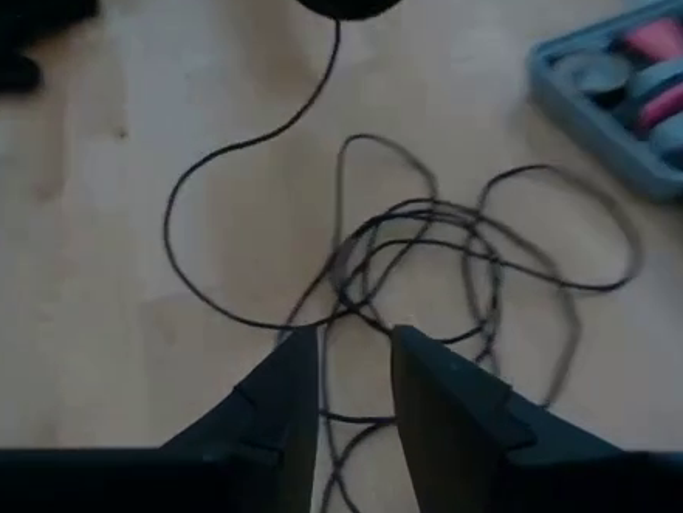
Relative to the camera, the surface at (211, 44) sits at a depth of 14.5 inches.
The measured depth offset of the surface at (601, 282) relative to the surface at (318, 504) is 2.0 inches.
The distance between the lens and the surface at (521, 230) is 10.4 inches.
